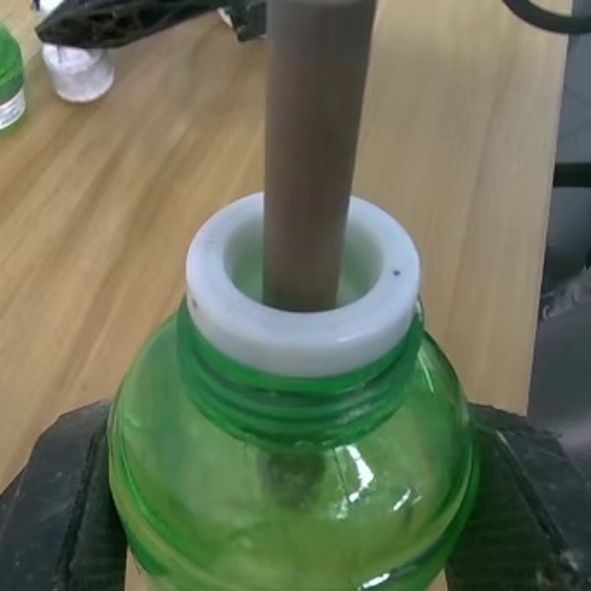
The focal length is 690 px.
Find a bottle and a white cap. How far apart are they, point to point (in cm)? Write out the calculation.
Bottle: at (295, 461), depth ~ 6.6 cm
White cap: at (283, 344), depth ~ 5.7 cm
Offset across the image ~ 1.1 cm
Depth offset = 6.6 - 5.7 = 0.9 cm
Total distance = sqrt(offset across the image**2 + depth offset**2) = sqrt(1.1**2 + 0.9**2) = 1.4 cm
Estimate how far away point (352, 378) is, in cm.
6.1
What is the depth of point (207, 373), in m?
0.064
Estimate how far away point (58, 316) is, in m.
0.226
